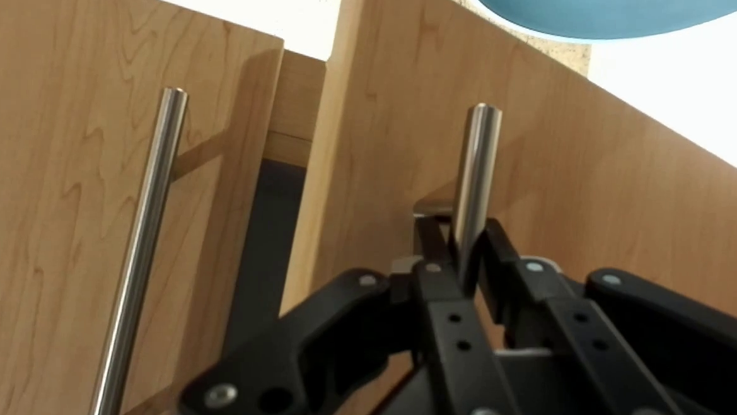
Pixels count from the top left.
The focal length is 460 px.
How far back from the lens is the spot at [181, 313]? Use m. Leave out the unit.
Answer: 0.246
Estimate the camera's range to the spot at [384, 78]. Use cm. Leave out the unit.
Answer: 16.9
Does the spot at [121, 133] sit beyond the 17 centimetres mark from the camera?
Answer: Yep
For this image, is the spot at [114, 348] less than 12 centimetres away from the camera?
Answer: Nope
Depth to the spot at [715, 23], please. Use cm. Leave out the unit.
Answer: 47.3
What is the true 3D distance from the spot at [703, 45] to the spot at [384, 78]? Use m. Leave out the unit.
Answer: 0.568
